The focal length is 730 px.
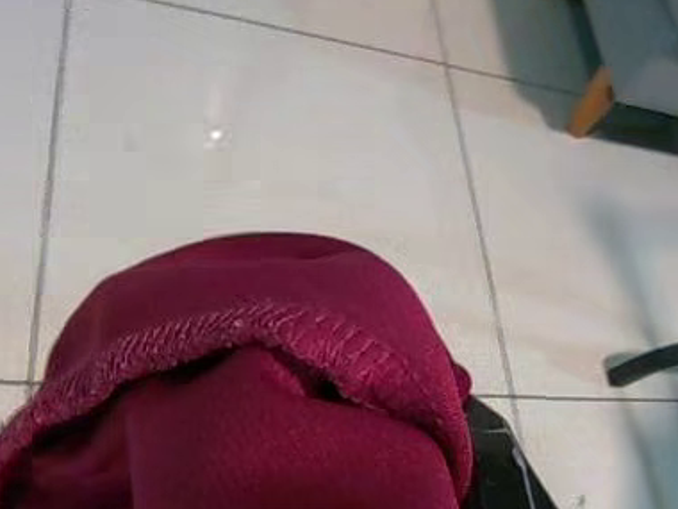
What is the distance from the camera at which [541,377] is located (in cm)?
89.8

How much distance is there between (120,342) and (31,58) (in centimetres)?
89.2

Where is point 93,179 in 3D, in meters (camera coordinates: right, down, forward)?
(-0.273, -0.082, 0.834)

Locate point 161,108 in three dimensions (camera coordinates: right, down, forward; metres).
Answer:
(-0.213, -0.175, 0.907)

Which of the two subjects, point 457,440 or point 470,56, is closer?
point 457,440

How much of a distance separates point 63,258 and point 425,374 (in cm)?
76.4

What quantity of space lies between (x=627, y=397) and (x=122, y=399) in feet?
2.975

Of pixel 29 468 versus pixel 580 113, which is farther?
pixel 580 113

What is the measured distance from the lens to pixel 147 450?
0.250ft

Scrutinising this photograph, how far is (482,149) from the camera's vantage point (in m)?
1.031

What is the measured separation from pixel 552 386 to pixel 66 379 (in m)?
0.873

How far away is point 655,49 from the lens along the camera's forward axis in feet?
3.198

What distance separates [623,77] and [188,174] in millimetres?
631

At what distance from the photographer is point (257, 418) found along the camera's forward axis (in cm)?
7.0

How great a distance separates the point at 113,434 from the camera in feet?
0.288

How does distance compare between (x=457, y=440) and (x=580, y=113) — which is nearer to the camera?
(x=457, y=440)

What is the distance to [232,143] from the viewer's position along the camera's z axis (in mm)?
916

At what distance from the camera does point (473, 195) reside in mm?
1011

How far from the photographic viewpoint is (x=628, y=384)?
0.905m

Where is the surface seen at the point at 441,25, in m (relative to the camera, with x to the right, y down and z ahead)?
(0.157, -0.348, 1.139)

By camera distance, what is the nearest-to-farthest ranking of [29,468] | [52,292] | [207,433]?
[207,433] → [29,468] → [52,292]

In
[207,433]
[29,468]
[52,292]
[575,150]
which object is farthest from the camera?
[575,150]

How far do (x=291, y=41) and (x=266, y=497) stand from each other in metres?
1.012
